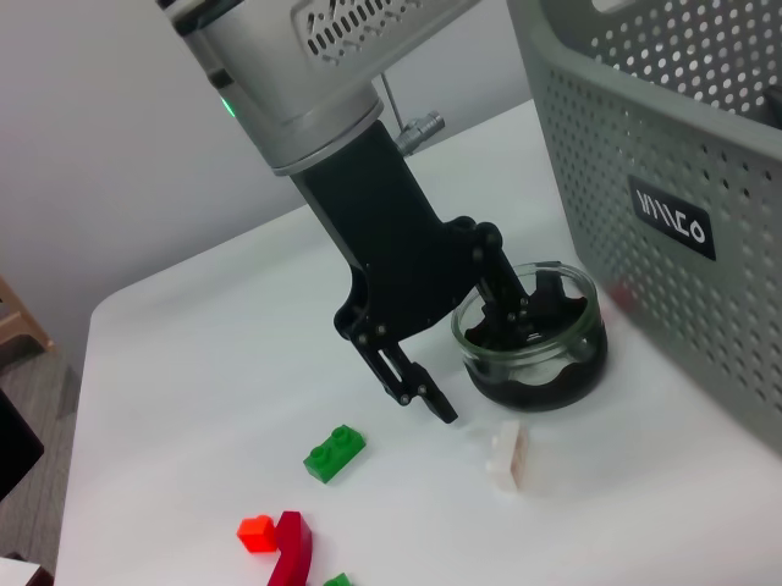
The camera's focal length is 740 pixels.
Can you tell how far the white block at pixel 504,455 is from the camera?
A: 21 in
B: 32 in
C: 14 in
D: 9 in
C
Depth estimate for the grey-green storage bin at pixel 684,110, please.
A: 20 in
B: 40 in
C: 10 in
C
